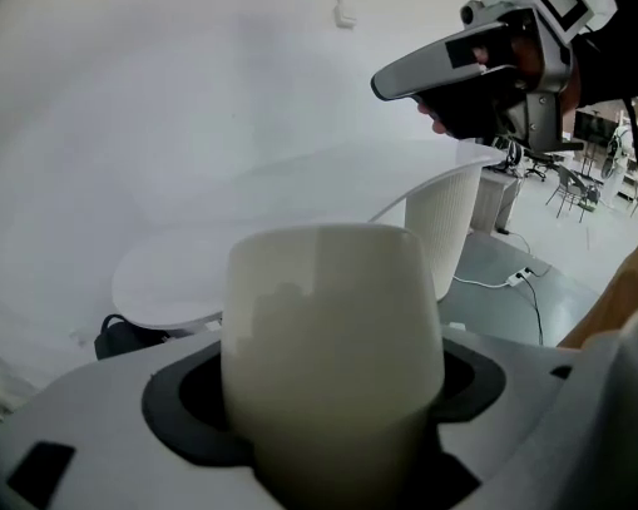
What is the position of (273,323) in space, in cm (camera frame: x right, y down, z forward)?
(-1.8, 2.8, 7.6)

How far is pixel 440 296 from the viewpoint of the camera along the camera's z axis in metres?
0.852

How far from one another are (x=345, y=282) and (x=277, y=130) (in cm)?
69.7

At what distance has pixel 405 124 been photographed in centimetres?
78.9

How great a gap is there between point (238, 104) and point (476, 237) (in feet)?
5.308

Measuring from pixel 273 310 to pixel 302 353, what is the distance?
0.021 m

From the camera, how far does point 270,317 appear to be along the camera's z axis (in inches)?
3.01

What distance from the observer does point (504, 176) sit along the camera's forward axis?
98.3 cm

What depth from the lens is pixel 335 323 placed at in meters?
0.073

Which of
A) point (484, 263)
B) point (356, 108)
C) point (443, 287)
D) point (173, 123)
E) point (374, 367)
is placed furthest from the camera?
point (484, 263)

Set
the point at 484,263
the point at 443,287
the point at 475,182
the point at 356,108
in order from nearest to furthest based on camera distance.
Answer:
the point at 475,182
the point at 356,108
the point at 443,287
the point at 484,263

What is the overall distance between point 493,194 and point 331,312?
165.8 centimetres

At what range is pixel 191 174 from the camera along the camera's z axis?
1.756 feet

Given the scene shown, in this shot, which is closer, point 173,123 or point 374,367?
point 374,367

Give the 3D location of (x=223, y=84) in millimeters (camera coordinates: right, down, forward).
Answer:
(-314, -525, 426)

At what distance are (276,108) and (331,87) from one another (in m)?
0.242

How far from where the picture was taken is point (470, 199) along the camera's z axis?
0.539m

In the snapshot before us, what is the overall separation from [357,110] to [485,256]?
118.1 cm

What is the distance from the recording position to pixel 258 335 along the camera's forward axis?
76 mm

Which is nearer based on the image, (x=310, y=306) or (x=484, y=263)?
(x=310, y=306)

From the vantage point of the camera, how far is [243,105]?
490 millimetres

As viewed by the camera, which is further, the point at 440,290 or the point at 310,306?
the point at 440,290

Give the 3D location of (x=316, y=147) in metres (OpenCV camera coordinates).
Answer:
(-0.015, -0.426, 0.676)
